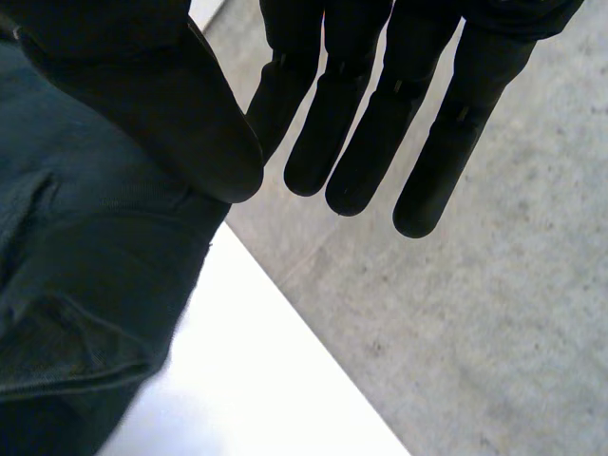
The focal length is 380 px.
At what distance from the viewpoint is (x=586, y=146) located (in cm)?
53.7

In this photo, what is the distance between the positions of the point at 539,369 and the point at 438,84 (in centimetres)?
47.4

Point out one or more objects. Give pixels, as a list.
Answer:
- cloth (86,267)

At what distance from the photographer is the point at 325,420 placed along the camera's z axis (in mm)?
507

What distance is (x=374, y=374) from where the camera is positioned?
2.100ft

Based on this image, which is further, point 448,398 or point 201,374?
point 448,398

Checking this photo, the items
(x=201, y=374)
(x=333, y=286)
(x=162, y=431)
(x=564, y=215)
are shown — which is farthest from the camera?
(x=333, y=286)

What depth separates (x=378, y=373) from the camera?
63.8cm

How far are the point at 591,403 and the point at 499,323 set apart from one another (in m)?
0.146

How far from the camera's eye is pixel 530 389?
539 mm

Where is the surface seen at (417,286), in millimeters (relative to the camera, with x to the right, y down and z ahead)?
(194, 103, 623)

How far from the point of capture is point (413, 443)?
23.69 inches

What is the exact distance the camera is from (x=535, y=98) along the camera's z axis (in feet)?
1.876

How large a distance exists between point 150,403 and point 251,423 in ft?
0.382

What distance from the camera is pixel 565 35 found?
1.843 feet

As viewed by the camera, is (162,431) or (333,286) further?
(333,286)

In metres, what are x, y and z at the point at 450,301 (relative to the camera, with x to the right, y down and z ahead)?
(0.240, 0.123, 0.598)

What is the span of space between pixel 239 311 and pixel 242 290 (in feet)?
0.201
